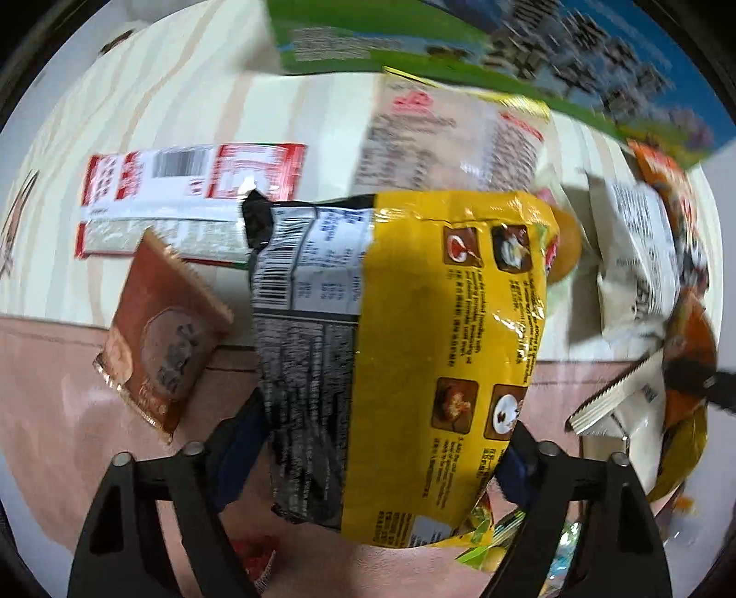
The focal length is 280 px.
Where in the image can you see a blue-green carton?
[575, 55]

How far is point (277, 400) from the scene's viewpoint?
84 mm

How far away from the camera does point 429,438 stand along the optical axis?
0.245 ft

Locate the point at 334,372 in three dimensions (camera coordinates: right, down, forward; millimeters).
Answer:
(-10, 15, 79)

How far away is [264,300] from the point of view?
80 mm

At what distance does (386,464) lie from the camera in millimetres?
78

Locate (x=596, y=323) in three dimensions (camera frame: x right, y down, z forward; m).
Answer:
(0.127, 0.003, 0.122)

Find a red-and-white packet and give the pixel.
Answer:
[193, 184]

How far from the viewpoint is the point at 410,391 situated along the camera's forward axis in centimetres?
7.5

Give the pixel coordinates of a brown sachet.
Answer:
[161,331]

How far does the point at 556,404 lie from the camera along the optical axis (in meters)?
0.125

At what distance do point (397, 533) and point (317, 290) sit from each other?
0.288ft

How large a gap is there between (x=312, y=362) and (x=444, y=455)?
47 millimetres

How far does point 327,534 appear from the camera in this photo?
116 mm

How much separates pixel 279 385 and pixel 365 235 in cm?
5.2

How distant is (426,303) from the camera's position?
74 millimetres

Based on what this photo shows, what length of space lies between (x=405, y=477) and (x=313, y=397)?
38 millimetres

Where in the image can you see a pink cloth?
(69, 414)
